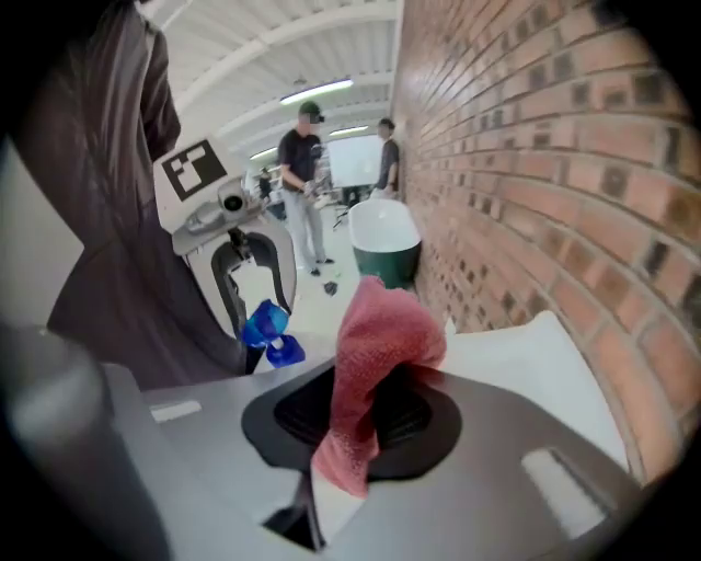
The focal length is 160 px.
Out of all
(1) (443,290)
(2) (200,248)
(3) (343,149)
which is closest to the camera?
(2) (200,248)

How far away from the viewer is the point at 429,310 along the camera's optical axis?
1.030m

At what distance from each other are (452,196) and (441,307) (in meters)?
0.546

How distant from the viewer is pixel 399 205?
1.873 meters

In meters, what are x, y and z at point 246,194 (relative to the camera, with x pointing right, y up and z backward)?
(-0.102, 0.078, -0.134)

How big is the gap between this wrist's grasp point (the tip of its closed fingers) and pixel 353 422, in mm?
44

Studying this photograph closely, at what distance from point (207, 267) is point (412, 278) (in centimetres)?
151.4

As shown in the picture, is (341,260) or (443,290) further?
(341,260)

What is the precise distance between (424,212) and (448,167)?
0.506 meters

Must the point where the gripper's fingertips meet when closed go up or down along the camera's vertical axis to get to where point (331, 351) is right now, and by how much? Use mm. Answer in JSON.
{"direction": "down", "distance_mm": 71}

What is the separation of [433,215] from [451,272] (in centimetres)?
41.4

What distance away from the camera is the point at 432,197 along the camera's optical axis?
2.938 feet

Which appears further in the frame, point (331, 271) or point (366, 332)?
point (331, 271)

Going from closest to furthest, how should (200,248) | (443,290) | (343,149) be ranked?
(200,248)
(443,290)
(343,149)

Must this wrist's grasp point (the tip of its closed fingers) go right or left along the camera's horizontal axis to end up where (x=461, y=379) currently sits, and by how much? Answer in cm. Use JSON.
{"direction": "right", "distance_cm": 5.7}

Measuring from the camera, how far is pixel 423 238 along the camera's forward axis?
117.4cm

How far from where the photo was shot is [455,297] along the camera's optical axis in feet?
2.121

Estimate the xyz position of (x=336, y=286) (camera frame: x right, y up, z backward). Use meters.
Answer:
(-0.165, -0.116, -1.696)

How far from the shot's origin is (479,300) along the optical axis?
453 millimetres

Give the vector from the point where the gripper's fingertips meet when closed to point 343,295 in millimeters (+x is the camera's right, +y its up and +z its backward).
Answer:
(-84, -141, -1482)

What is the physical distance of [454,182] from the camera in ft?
1.901

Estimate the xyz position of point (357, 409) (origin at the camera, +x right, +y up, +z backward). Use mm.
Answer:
(2, -68, -71)

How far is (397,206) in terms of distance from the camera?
1.881m

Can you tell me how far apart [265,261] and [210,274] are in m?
0.063

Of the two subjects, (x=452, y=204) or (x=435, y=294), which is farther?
(x=435, y=294)

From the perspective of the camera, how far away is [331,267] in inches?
77.91

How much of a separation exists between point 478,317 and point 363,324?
55.6cm
